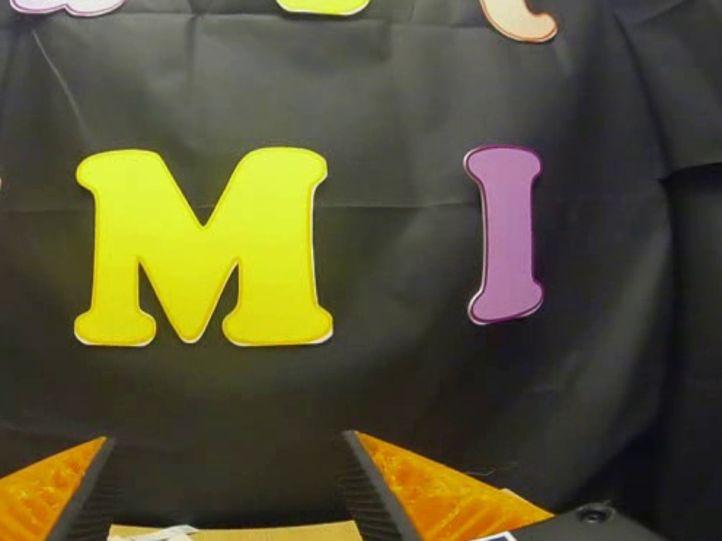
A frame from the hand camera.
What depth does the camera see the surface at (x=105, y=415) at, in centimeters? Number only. 57.5
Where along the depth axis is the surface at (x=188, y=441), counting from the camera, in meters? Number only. 0.607
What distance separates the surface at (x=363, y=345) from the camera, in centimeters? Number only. 68.1
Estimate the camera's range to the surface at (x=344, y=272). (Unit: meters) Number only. 0.681
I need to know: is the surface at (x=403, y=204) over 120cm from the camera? No
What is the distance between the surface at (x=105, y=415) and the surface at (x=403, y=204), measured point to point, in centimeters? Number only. 57.6
